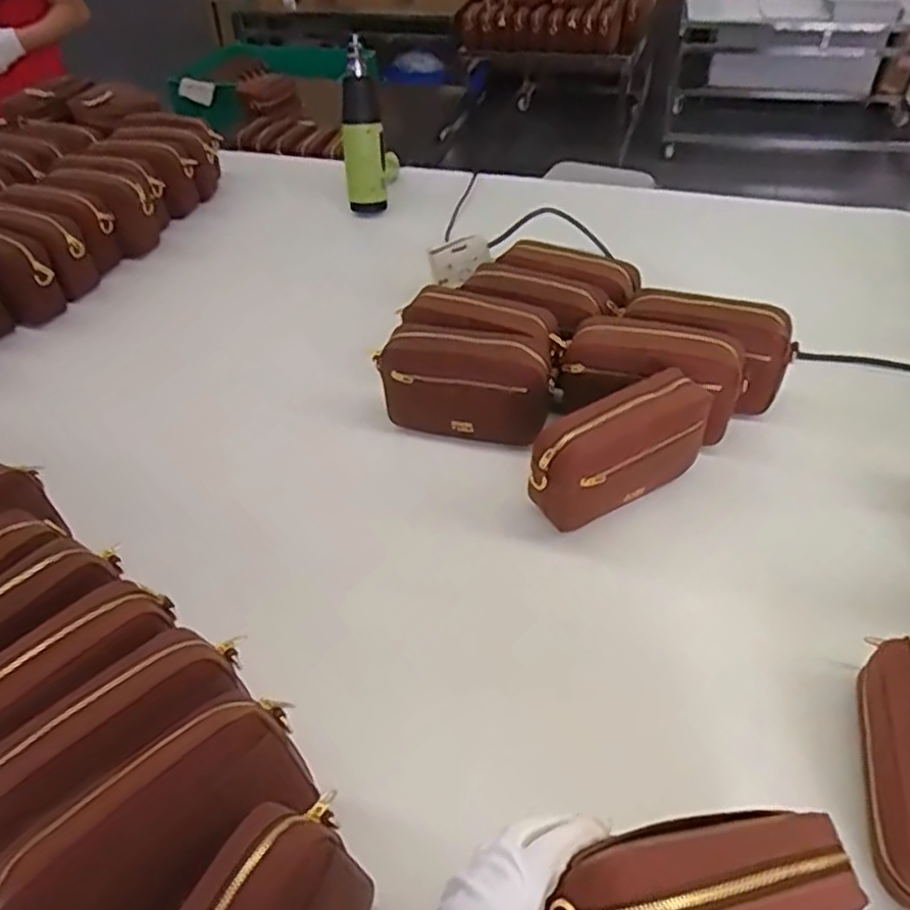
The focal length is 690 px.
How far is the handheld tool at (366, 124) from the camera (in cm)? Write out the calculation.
Opposite edges: (353, 33), (370, 213)
Physical span across the line of sight ~ 32.3 cm
Span in pixels = sqrt((370 - 353)**2 + (213 - 33)**2) = 181 px
Distance from the camera = focal length * physical span / span in pixels = 690 * 32.3 / 181 = 123.1 cm
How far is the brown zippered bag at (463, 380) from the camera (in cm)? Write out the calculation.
Opposite edges: (377, 370), (550, 395)
Physical span across the line of sight ~ 20.9 cm
Span in pixels = sqrt((550 - 377)**2 + (395 - 370)**2) = 175 px
Distance from the camera = focal length * physical span / span in pixels = 690 * 20.9 / 175 = 82.4 cm
